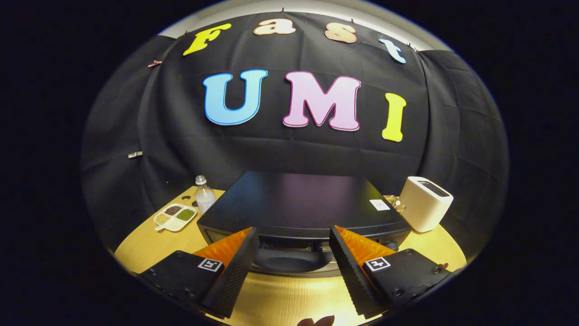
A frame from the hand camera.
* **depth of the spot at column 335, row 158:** 681 mm
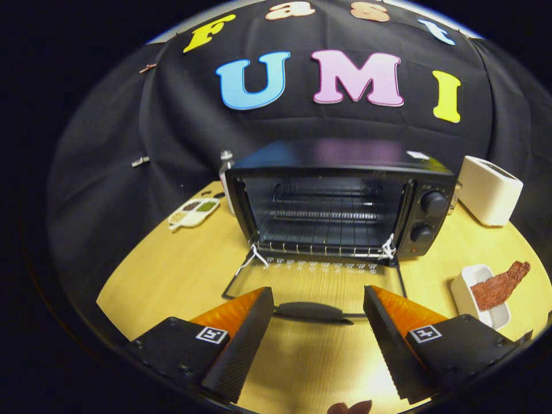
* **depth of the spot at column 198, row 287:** 295 mm
